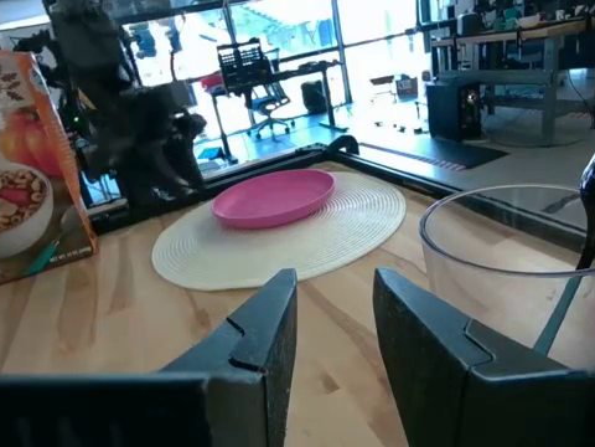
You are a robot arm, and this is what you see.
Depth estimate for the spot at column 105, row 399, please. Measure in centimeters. 3.4 cm.
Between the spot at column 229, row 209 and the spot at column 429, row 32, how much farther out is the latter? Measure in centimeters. 323.6 cm.
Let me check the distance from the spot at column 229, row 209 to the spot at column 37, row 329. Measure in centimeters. 28.8 cm.
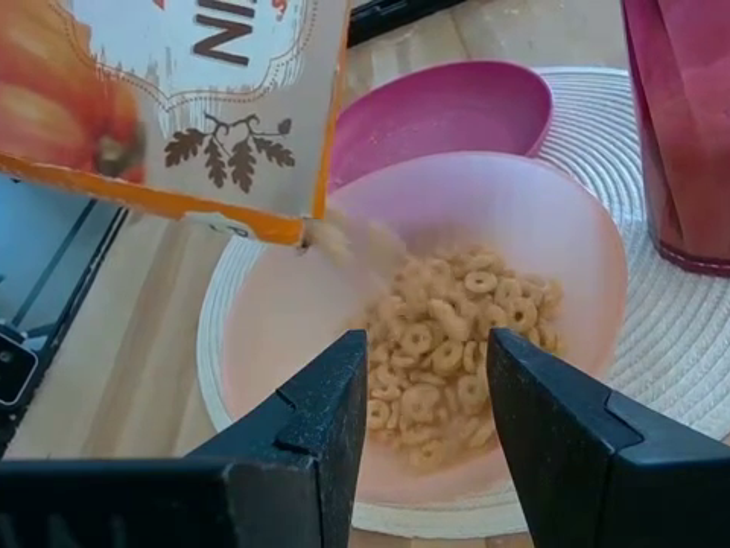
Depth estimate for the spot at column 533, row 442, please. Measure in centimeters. 8.1 cm.
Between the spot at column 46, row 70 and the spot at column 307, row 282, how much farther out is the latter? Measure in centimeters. 7.8 cm.
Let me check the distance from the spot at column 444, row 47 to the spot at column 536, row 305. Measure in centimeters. 38.1 cm.
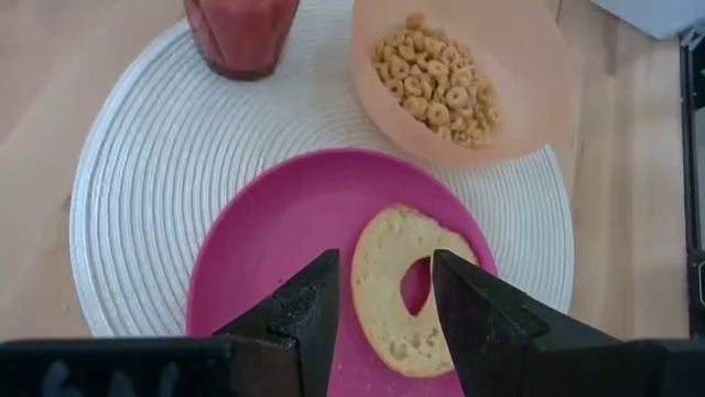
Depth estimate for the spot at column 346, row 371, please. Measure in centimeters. 21.6 cm.
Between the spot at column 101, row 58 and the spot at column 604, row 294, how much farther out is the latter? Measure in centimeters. 6.8 cm.
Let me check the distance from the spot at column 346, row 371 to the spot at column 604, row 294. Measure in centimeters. 23.5 cm.
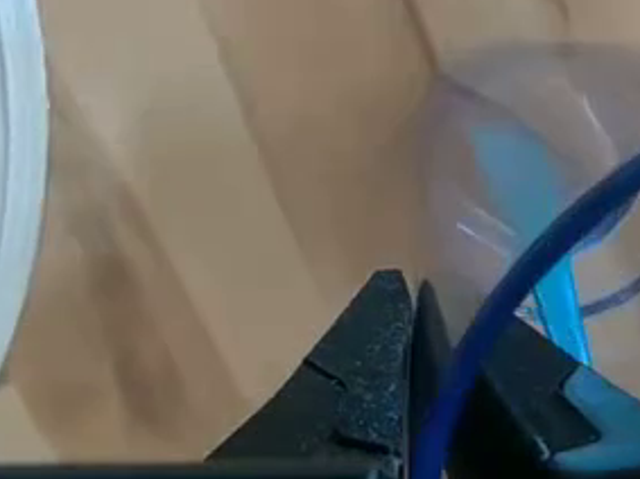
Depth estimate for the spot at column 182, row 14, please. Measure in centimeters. 19.5 cm.
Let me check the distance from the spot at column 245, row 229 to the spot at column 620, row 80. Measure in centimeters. 11.6 cm.
